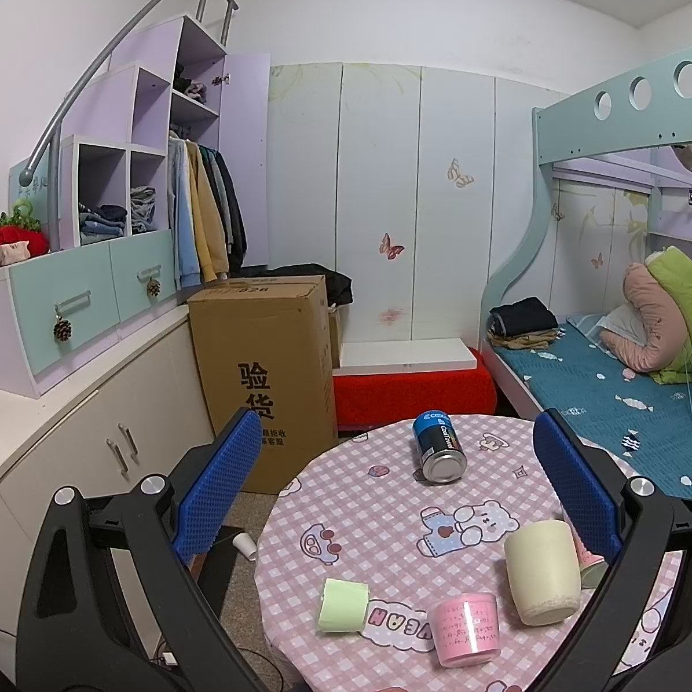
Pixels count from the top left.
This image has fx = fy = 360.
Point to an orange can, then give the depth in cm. no orange can in view
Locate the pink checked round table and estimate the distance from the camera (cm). (x=374, y=496), 45.2 cm
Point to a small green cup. (x=344, y=606)
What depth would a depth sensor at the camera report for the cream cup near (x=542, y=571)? 25.5 cm
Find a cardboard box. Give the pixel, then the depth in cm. (x=264, y=368), 110.0 cm
